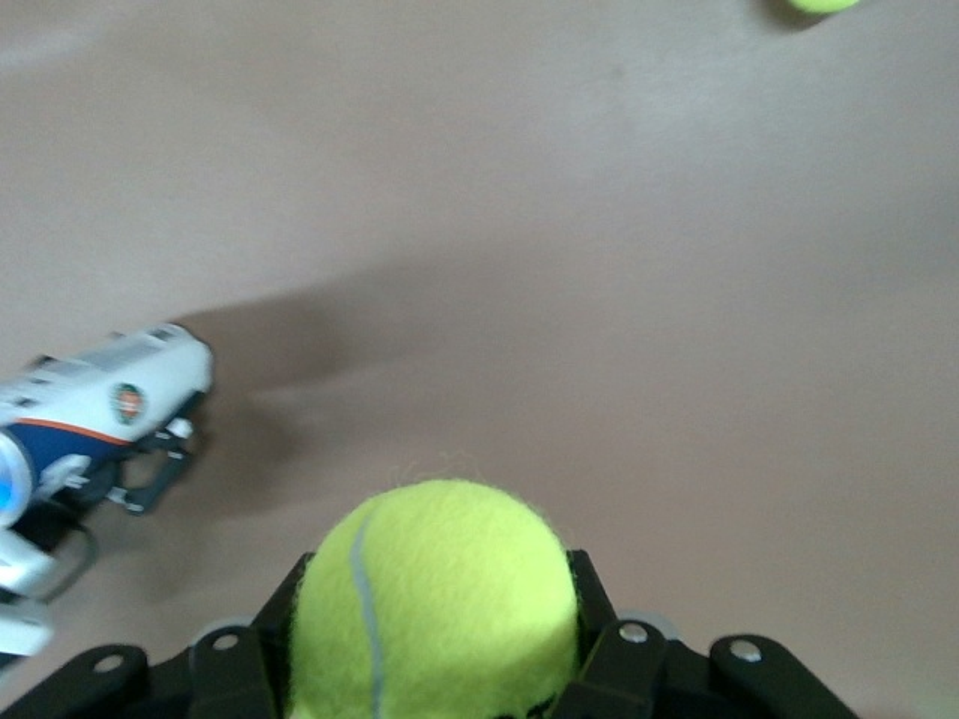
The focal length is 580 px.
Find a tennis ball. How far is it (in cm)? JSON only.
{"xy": [435, 613], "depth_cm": 10.8}
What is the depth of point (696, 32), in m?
0.411
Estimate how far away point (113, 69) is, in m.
0.444
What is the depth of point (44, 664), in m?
0.646
